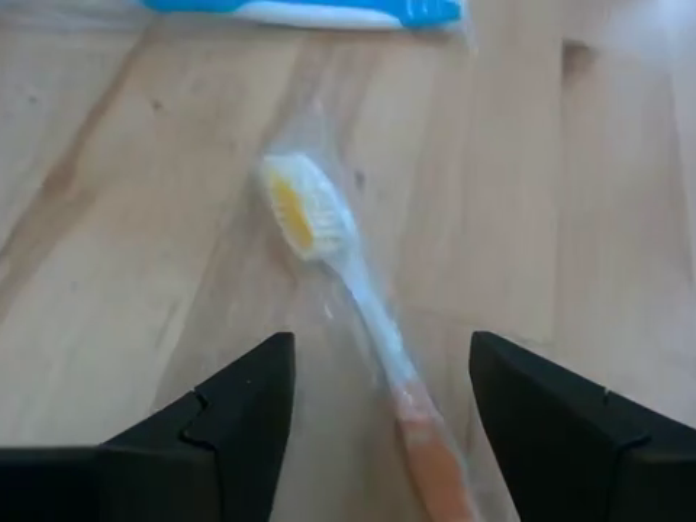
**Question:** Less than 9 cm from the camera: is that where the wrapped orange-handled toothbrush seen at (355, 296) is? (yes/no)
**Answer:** no

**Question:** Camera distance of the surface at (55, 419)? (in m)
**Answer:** 0.098 m

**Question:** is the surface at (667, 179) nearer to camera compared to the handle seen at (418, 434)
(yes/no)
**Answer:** no

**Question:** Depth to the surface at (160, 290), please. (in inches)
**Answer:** 4.5 in

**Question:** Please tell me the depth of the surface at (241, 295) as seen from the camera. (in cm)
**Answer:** 11.9 cm

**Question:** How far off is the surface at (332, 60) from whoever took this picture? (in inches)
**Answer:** 6.4 in

